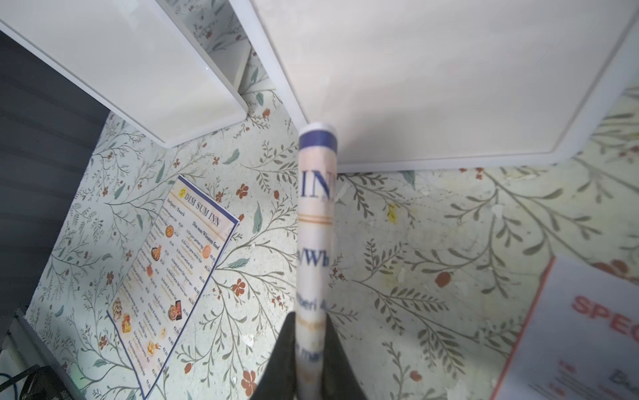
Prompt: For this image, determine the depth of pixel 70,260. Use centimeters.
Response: 39.2 cm.

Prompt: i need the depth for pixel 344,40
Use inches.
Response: 4.8 in.

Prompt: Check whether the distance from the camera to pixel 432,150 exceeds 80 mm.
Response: Yes.

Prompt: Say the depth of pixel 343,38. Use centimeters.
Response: 12.1 cm.

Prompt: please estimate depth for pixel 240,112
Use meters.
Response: 0.275 m.

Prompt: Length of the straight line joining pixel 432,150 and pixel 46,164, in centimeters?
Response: 68.3 cm.

